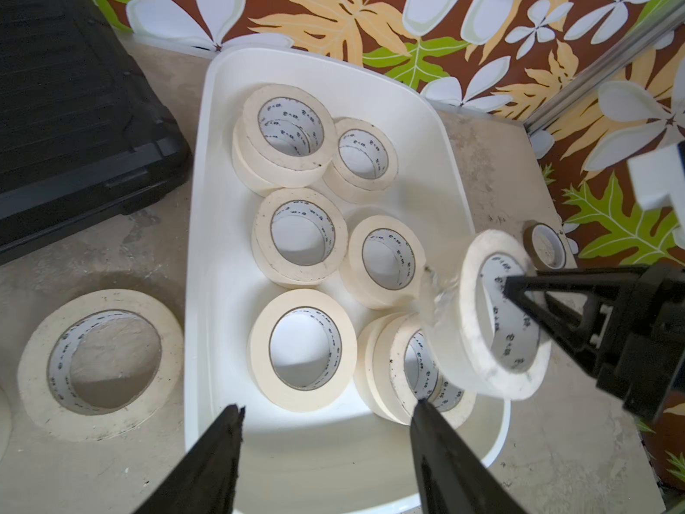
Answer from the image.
Input: In which direction and by how much should the end effector translate sideways to align with the tape roll at x=74, y=420? Answer in centimeters.
Output: Maybe 20.4cm to the left.
Input: How much more forward travel do the fingers need to be level with the tape roll at x=74, y=420? Answer in centimeters.
Output: About 8.8cm along the axis.
